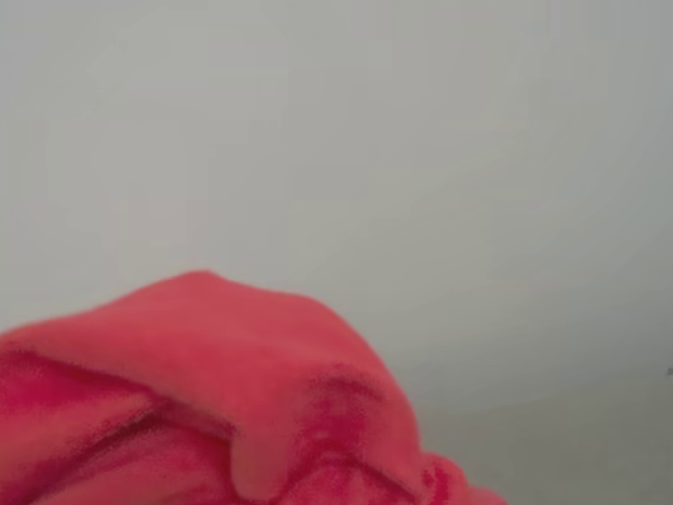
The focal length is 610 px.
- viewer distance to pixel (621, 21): 19.0 inches
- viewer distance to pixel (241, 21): 16.3 inches
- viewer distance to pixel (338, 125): 18.8 inches
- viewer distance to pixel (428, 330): 24.7 inches
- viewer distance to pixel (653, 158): 22.2 inches
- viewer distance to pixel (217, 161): 18.4 inches
